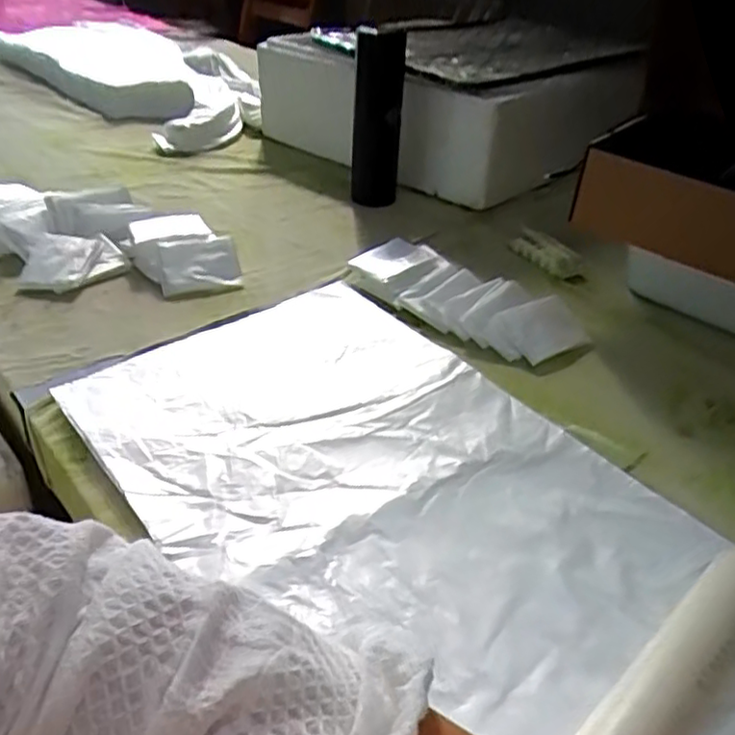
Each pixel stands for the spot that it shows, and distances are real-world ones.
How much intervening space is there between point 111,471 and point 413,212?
1.901 feet

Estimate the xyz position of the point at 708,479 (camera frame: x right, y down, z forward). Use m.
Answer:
(0.276, 0.091, 0.525)

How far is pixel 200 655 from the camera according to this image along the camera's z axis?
21.7 cm

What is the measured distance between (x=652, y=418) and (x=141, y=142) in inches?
35.23

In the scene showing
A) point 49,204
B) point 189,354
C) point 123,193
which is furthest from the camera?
point 123,193

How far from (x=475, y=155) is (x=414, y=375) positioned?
466 mm

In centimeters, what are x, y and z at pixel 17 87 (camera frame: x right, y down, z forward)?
(-64.6, -51.8, 119.6)

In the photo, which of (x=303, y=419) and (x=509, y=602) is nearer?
(x=509, y=602)

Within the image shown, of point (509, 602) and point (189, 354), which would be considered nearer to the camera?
point (509, 602)

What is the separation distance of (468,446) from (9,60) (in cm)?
110.7

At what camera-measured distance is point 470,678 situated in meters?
0.372

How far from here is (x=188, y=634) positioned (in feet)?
0.722

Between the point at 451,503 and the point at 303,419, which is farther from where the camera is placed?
the point at 303,419

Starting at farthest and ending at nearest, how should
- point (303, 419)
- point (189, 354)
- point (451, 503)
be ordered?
point (189, 354), point (303, 419), point (451, 503)

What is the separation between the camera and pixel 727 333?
70.8 centimetres

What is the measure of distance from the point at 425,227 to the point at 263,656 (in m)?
0.714

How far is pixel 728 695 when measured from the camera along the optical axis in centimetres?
36.1

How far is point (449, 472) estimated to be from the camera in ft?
1.650

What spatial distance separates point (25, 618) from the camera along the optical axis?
0.685ft

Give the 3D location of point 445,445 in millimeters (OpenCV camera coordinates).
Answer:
(63, 63, 524)

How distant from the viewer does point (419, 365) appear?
0.600 meters

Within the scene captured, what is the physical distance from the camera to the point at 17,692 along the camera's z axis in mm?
201

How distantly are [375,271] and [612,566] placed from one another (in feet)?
1.343
